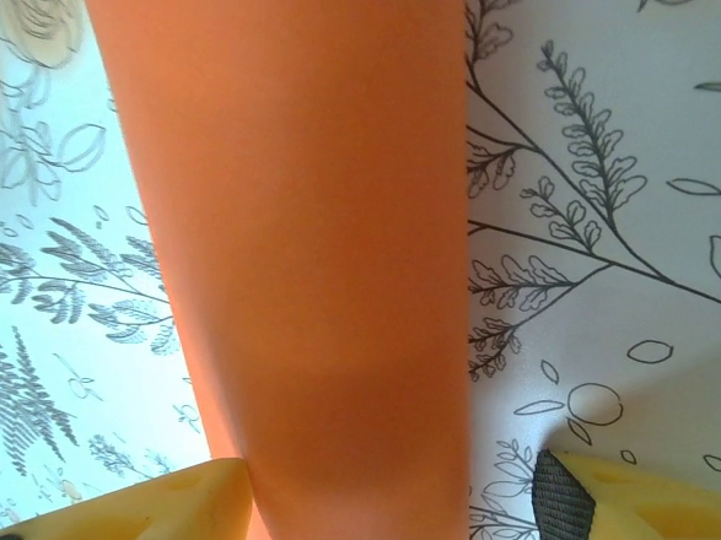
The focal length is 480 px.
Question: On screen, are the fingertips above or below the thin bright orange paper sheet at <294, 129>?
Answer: below

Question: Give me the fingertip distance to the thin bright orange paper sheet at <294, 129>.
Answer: 6.6 centimeters

